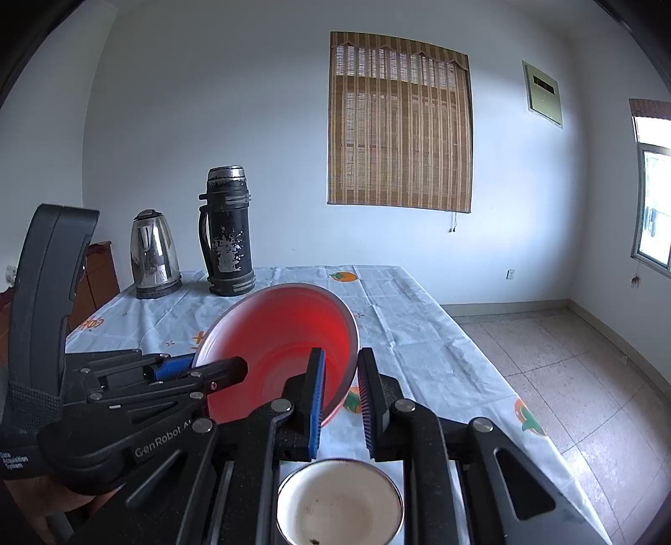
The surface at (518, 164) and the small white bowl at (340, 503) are 2595 mm apart.
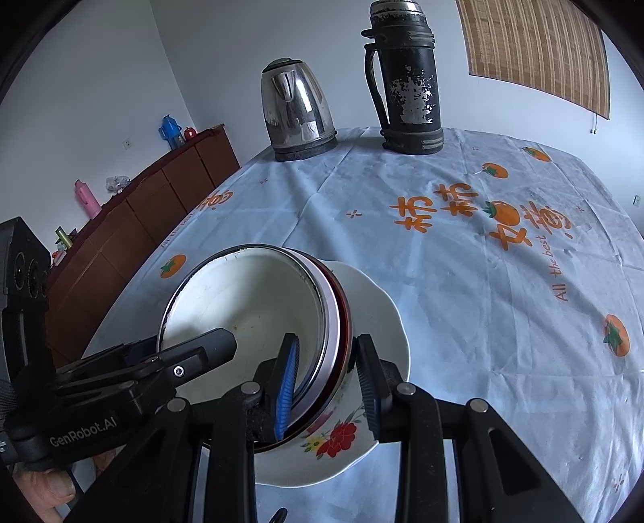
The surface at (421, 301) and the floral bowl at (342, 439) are 138 mm apart.
